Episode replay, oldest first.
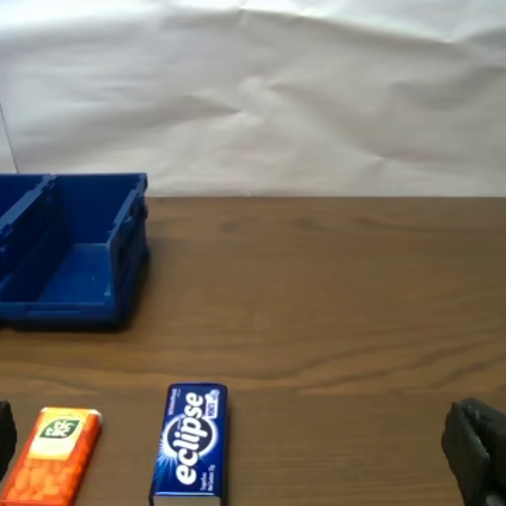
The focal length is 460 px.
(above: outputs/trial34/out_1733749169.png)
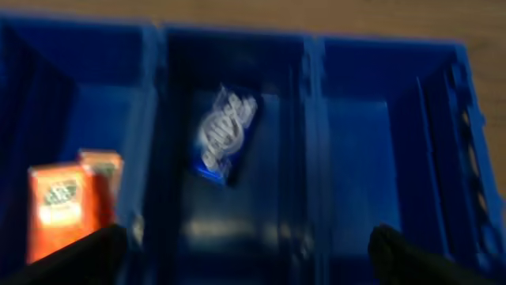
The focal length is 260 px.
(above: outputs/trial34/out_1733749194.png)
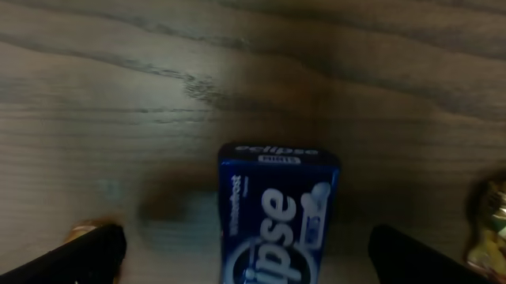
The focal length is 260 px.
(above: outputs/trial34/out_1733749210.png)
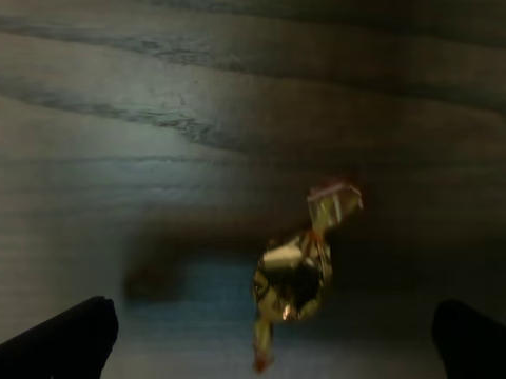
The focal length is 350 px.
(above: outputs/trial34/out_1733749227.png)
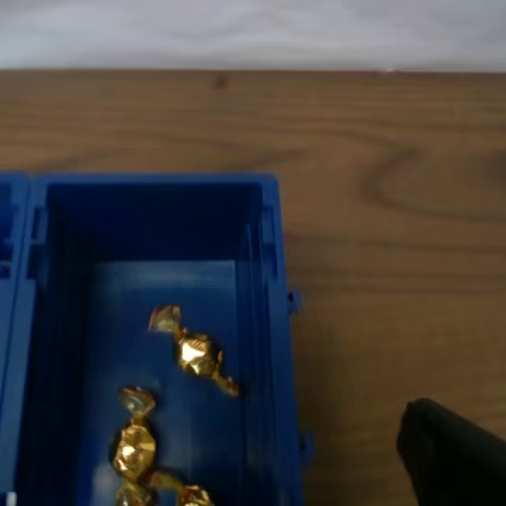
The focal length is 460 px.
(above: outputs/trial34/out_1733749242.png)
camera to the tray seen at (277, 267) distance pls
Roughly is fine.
17 cm

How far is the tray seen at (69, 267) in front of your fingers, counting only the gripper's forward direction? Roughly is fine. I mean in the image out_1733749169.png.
32 cm

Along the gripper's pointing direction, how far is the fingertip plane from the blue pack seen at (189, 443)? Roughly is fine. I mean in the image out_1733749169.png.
10 cm

